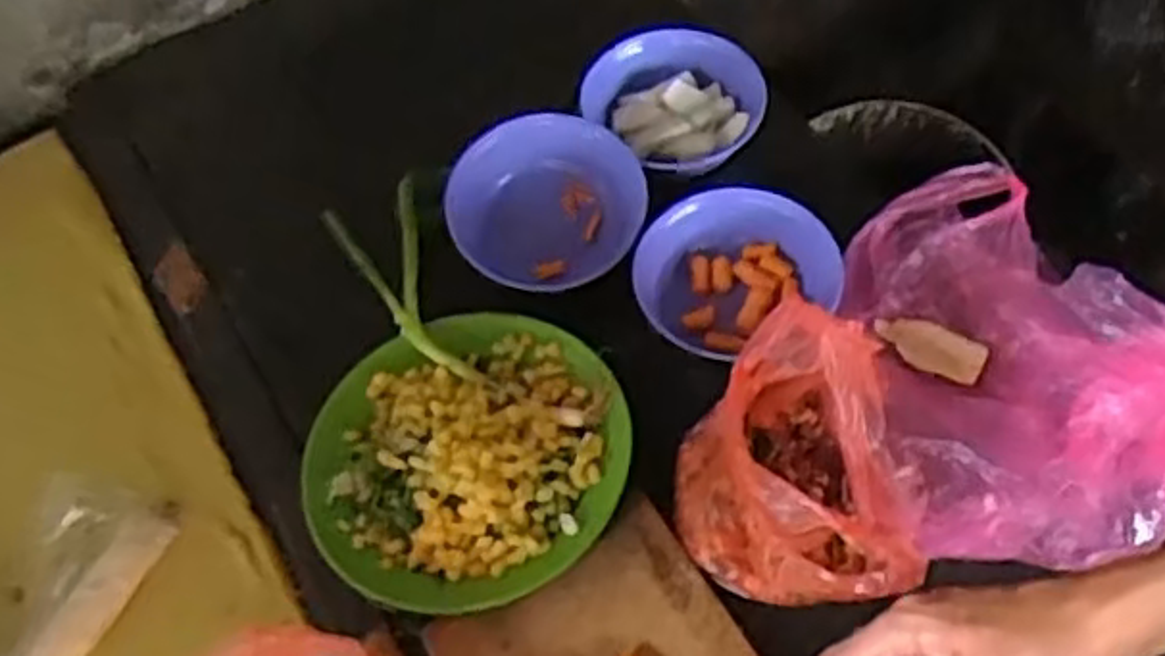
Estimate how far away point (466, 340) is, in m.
0.74
